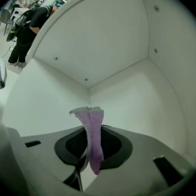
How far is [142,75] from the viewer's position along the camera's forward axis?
17.5 centimetres

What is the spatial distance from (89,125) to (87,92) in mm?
179

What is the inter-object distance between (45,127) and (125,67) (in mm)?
310

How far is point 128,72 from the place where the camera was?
0.205 m

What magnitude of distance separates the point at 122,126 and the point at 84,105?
0.150 meters

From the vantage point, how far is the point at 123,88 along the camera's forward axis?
20.0 cm

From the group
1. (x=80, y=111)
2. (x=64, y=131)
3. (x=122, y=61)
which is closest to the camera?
(x=64, y=131)

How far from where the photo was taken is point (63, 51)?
0.104m

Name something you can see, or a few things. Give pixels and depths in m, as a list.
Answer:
- cloth (93,134): 0.088 m

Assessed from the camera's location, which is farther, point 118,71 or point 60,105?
point 118,71

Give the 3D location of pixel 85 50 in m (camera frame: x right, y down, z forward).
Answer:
(-0.030, -0.123, 0.121)

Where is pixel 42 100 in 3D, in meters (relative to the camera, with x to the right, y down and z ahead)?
(-0.116, 0.006, 0.092)

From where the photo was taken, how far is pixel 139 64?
187 millimetres

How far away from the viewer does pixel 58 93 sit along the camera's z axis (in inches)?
5.21

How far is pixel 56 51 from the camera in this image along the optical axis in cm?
9.6

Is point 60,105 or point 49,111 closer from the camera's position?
point 49,111

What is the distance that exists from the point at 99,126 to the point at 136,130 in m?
0.134

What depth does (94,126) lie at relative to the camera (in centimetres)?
9.4
